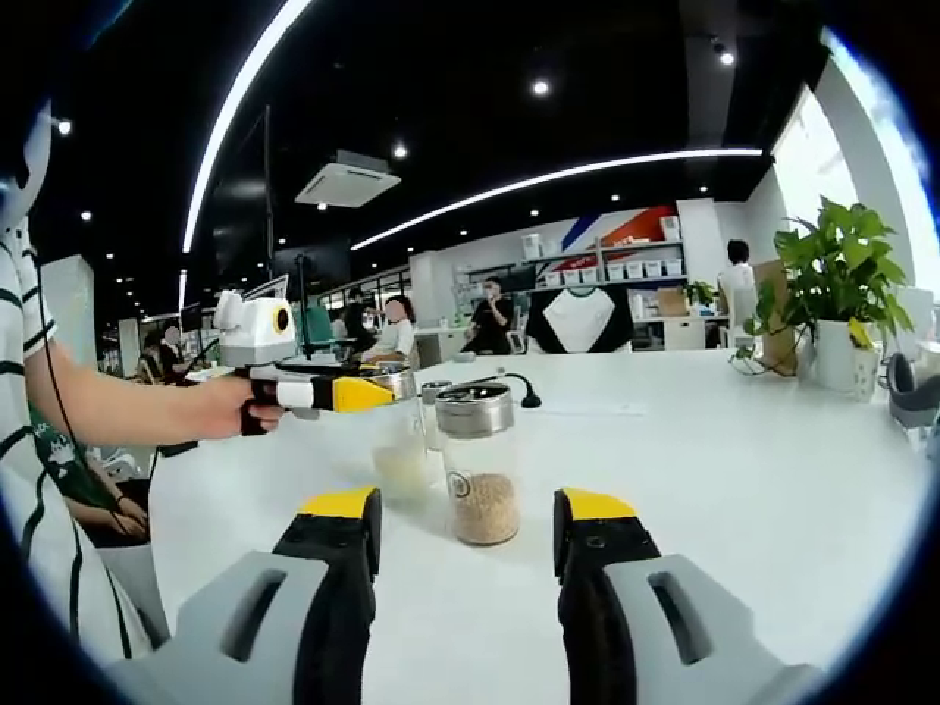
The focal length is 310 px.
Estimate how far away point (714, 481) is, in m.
0.207
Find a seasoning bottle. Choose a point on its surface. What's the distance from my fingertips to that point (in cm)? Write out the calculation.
Where the fingertips would meet: at (492, 477), depth ≈ 12.8 cm
Seasoning bottle: at (475, 411), depth ≈ 19.1 cm
Ahead = object depth - fingertip depth = 19.1 - 12.8 = 6.3 cm
Right of the fingertips ≈ -0.6 cm
Down from the fingertips ≈ -1.8 cm
Straight-line distance = √(ahead² + right² + down²) = √(6.3² + (-0.6)² + (-1.8)²) = 6.6 cm
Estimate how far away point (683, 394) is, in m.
0.461
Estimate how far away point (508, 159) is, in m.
3.380
